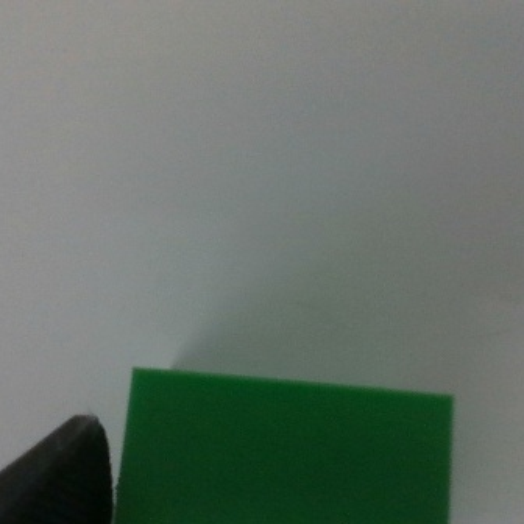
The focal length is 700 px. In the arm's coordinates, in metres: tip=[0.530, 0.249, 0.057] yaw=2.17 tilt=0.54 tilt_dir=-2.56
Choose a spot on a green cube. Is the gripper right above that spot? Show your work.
Green cube: at (287, 470)
Going straight down, the gripper lands at: (326, 467)
Error right in the image: about -0.007 m
Error up in the image: about 0.001 m
Image right, in the arm's axes = (cos(yaw), sin(yaw)) = (cos(2.17), sin(2.17)) = (-0.564, 0.826)
Image up, in the arm's axes = (-sin(yaw), cos(yaw)) = (-0.826, -0.564)
Move = error right * image right + error up * image up = -0.007 * (-0.564, 0.826) + 0.001 * (-0.826, -0.564) = (0.003, -0.006) m
New position = tip + move = (0.530, 0.249) + (0.003, -0.006) = (0.533, 0.243) m
Distance to move = sqrt(0.003^2 + (-0.006)^2) = 0.007 m
Lined up (within 0.02 m)? 0.007 < 0.02, so yes
